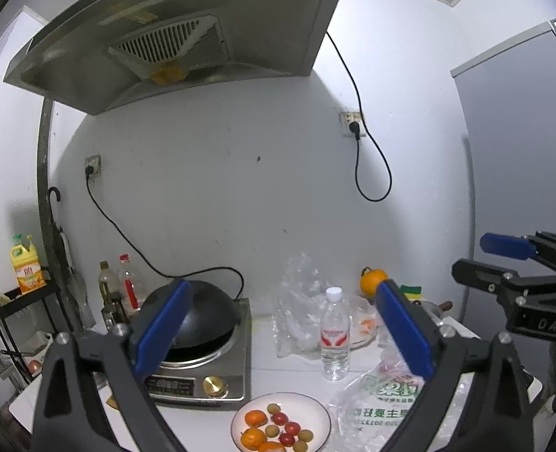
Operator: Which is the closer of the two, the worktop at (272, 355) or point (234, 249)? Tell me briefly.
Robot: the worktop at (272, 355)
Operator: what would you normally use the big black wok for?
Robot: stir-frying food
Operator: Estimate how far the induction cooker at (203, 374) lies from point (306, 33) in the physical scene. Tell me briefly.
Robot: Roughly 83.2 centimeters in a straight line.
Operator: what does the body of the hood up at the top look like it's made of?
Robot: it looks like it's made of metal.
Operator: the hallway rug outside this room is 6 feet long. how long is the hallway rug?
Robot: the hallway rug is 6 feet long.
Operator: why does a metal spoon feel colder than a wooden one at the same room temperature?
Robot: metal conducts heat away from your hand faster than wood does.
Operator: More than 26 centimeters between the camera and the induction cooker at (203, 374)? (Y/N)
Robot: Y
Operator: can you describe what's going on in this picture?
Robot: a robot gripper with blue-padded fingers is over a white kitchen counter with a wok on a cooker, a plate of fruit, bottles and plastic bags, under a range hood.
